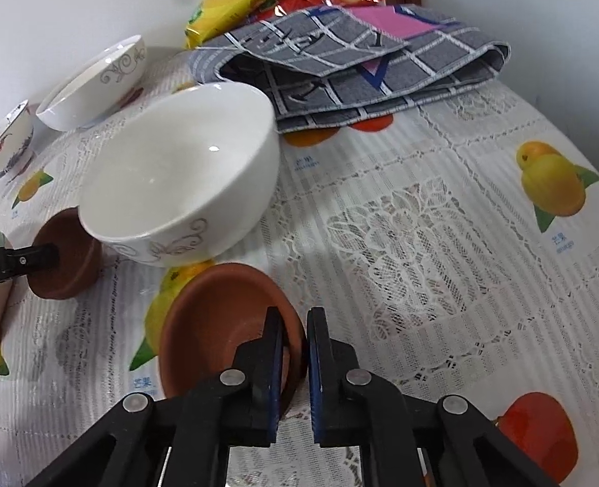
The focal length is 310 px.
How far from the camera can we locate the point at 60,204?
0.261 m

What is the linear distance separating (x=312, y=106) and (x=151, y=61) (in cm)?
42.7

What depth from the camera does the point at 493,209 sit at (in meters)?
0.157

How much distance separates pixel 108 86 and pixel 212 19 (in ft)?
0.528

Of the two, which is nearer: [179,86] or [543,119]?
[543,119]

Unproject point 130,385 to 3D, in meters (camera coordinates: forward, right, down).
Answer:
(0.144, -0.094, 0.080)

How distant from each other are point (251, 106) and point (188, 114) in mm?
55

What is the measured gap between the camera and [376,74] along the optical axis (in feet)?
0.716

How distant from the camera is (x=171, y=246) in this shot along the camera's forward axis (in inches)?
5.13

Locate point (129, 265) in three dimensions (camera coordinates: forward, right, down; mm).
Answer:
(192, -117, 16)

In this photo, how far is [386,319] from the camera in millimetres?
139

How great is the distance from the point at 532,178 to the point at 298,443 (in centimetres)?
20.5

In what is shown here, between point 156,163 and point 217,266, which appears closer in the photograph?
point 217,266

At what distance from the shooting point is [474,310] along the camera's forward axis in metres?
0.131

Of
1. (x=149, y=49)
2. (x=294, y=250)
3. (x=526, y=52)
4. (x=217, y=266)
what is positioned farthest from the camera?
(x=149, y=49)

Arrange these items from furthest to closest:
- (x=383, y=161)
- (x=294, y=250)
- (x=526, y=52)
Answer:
(x=526, y=52) → (x=383, y=161) → (x=294, y=250)

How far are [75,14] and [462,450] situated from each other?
65.8 cm

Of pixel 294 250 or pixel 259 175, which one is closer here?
pixel 259 175

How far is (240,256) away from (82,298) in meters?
0.129

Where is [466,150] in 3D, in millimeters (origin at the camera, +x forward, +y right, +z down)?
(184, 114, -63)

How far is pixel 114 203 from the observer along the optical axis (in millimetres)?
167

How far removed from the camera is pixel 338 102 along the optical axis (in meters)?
0.207

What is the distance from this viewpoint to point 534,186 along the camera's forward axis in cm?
15.7
